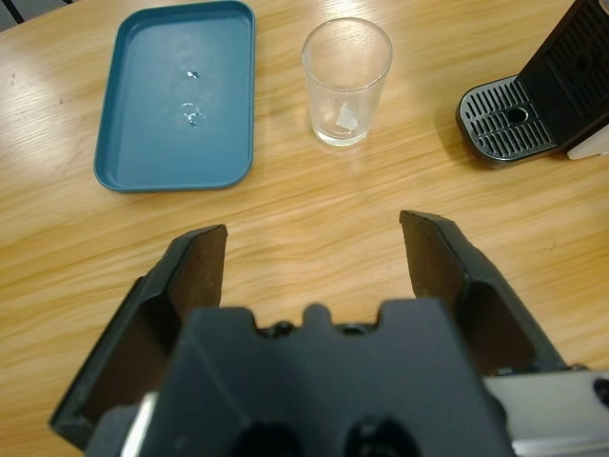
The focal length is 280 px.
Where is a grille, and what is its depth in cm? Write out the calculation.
Position in the image: (506, 128)
Edges: (482, 86), (522, 156)
Span in the image = √((522 - 482)² + (156 - 86)²) = 81 px
True span ≈ 8.0 cm
Distance = focal length × true span / span in the image = 280 × 8.0 / 81 = 27.7 cm
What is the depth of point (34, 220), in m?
0.30
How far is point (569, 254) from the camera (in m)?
0.26
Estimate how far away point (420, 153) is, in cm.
29.3
